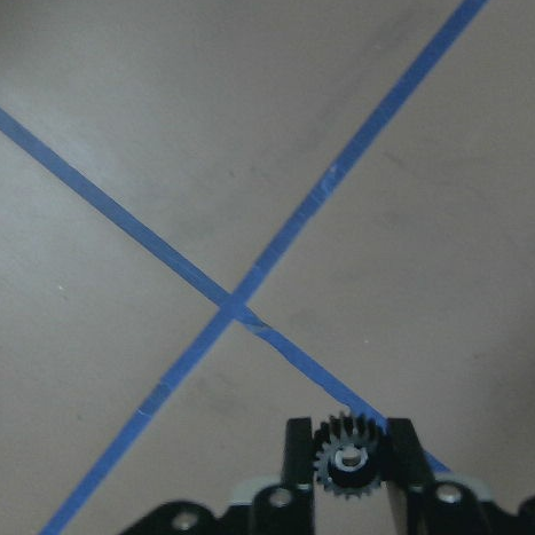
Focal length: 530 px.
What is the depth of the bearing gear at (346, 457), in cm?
14.4
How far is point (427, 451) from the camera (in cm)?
30.7
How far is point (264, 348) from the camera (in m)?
0.30
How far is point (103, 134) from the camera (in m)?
0.29
